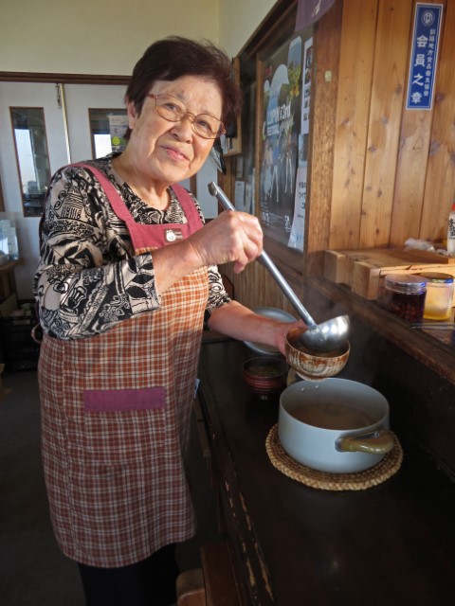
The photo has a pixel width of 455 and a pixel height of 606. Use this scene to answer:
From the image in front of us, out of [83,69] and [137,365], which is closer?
[137,365]

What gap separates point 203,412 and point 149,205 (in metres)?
0.64

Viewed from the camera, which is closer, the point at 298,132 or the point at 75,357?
the point at 75,357

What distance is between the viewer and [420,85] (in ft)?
4.23

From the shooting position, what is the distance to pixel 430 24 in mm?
1250

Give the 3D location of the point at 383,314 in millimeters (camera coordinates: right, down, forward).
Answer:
(390, 30, 1046)

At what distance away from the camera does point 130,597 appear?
128 centimetres

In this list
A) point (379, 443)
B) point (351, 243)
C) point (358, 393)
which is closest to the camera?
point (379, 443)

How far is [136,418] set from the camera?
3.59 ft

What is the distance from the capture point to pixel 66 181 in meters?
0.94

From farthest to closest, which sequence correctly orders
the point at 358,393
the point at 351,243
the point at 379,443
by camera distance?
the point at 351,243, the point at 358,393, the point at 379,443

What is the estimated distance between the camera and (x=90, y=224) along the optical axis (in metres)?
0.94

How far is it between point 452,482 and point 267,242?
4.61 feet

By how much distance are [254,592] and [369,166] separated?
1.23m

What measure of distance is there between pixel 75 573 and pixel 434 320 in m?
1.73

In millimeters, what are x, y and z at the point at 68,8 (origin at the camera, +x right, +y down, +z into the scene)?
(-1194, -2221, 3145)

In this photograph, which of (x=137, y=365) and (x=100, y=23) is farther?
(x=100, y=23)

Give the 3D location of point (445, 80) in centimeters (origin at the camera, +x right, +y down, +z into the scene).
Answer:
(67, -69, 129)

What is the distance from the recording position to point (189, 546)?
6.03 ft

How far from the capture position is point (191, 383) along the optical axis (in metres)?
1.25

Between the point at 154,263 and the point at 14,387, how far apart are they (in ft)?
9.51

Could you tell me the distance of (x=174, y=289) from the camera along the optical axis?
110 cm

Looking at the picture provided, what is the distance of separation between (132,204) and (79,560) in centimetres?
100
